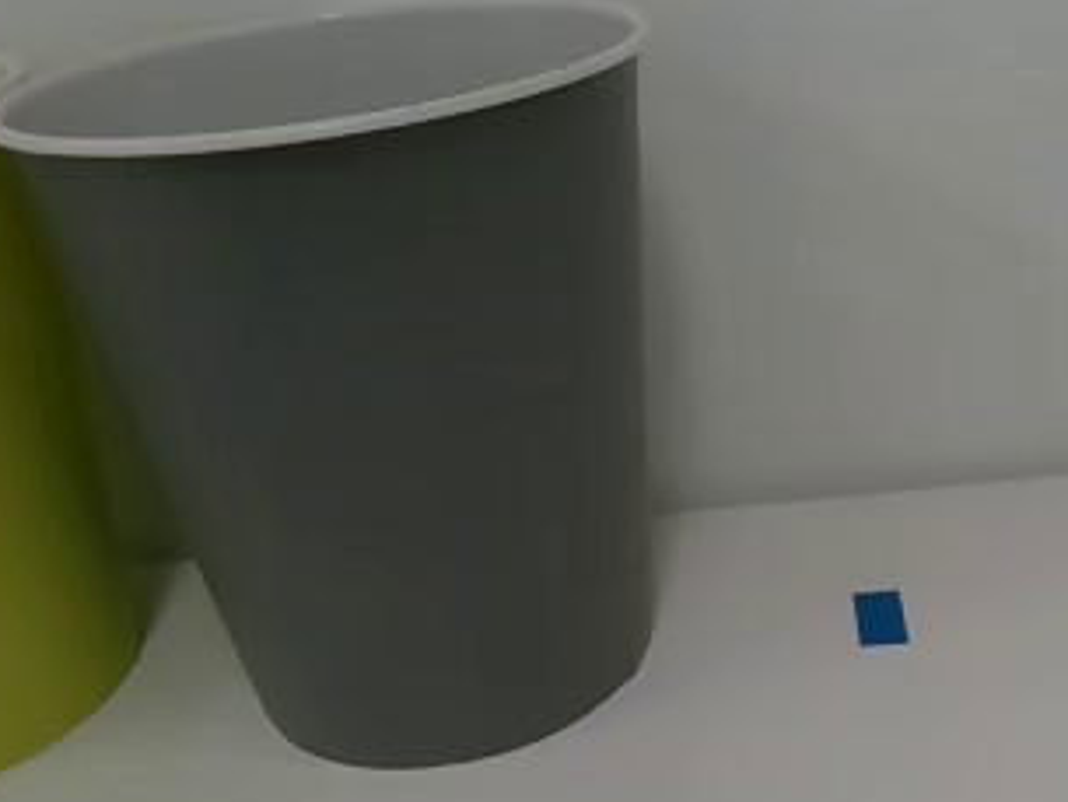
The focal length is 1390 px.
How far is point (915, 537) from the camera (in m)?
0.59
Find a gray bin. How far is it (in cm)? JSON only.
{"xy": [383, 397], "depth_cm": 42.5}
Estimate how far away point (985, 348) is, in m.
0.60
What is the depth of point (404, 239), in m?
0.40
